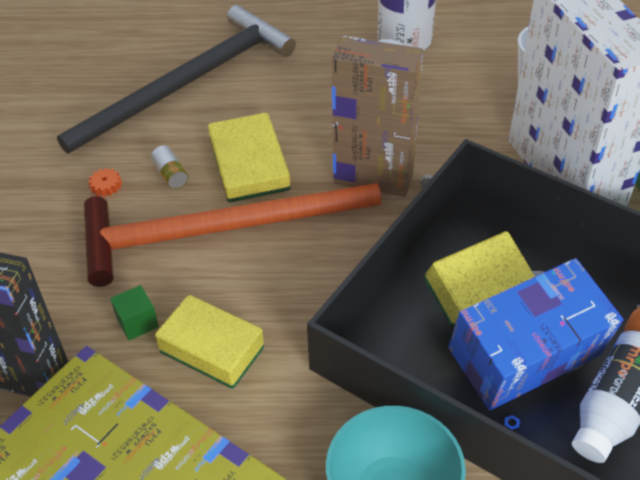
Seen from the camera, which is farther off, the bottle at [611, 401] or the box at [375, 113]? The box
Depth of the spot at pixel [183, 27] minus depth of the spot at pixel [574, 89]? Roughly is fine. ~34 centimeters
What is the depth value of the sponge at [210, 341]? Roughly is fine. ~88 centimeters
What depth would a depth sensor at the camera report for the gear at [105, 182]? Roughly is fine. ~106 centimeters
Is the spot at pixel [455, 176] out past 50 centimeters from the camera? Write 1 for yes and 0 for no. 1
